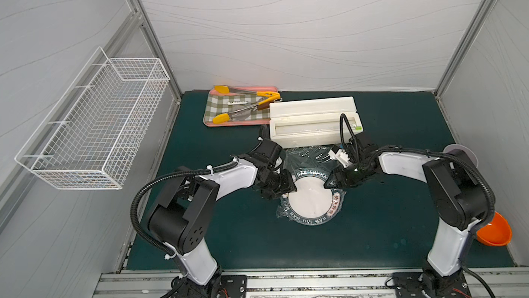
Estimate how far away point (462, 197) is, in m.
0.51
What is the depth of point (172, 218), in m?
0.47
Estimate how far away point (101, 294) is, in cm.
74.2
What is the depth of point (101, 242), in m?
0.76
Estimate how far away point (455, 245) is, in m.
0.57
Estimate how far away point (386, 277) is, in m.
0.78
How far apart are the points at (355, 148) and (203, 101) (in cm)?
70.3
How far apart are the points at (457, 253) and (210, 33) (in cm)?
100.9
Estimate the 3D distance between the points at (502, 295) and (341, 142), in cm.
59.7
